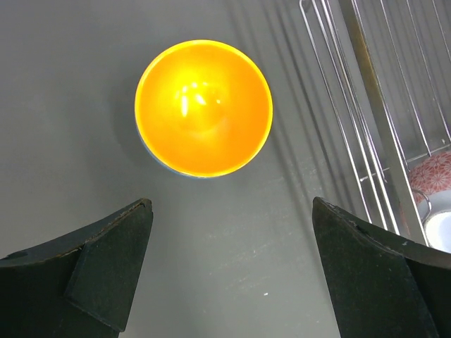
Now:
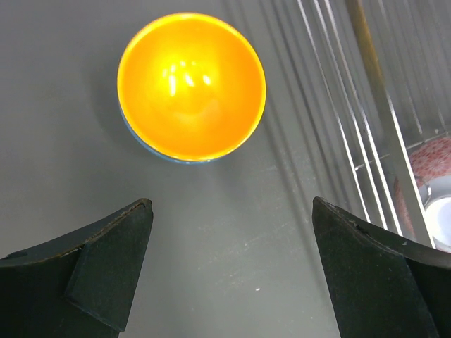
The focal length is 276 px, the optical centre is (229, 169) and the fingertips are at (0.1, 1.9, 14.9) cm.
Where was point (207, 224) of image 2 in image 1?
[217, 233]
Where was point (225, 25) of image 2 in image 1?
[233, 50]
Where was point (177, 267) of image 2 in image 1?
[189, 273]
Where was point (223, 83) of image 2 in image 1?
[232, 101]
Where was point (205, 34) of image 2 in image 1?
[215, 57]
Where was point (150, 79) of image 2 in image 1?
[164, 99]
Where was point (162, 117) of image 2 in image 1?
[175, 135]
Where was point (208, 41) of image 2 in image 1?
[218, 64]
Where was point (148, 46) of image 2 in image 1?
[163, 70]
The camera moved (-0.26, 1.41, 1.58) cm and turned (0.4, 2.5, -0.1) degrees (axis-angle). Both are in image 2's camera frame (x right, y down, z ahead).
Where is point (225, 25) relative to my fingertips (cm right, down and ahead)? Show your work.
In image 1: (233, 50)
Lens distortion: small
With the camera's turn undone = (233, 50) rotated by (-0.4, -2.5, 0.1) degrees = (221, 52)
Shift in y = 52 - 25 = 27 px
Pixels from centre = 52 - 169 = -117 px
Depth = (focal length * move down - pixels from centre * move ahead) / shift = (276 * 1.41 - (-117) * 1.58) / 27 = (389.16 - (-184.86)) / 27 = 574.02 / 27 = 21.3 cm
Right of the camera = (x - centre x) * depth / focal length = (225 - 229) * 21.3 / 276 = -0.3 cm
Down from the camera = (y - centre y) * depth / focal length = (25 - 169) * 21.3 / 276 = -11.1 cm
Offset = (right, down, depth) - fingertips = (-0.3, -11.1, 21.3) - (0.1, 1.9, 14.9) = (-0.4, -13.0, 6.4) cm
If I closed now, would that point be between the fingertips? no
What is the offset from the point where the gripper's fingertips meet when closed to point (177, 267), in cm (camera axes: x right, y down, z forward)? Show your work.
In image 1: (189, 273)
Lens distortion: small
With the camera's turn undone = (189, 273) rotated by (-0.4, -2.5, 0.1) degrees = (176, 276)
Shift in y = 276 - 267 = 9 px, too small to triangulate
Depth: about 26.6 cm
Right of the camera = (x - centre x) * depth / focal length = (177 - 229) * 26.6 / 276 = -5.0 cm
Down from the camera = (y - centre y) * depth / focal length = (267 - 169) * 26.6 / 276 = 9.4 cm
Offset = (right, down, depth) - fingertips = (-5.0, 9.4, 26.6) - (0.1, 1.9, 14.9) = (-5.1, 7.5, 11.7) cm
If I closed now, would that point be between the fingertips? no
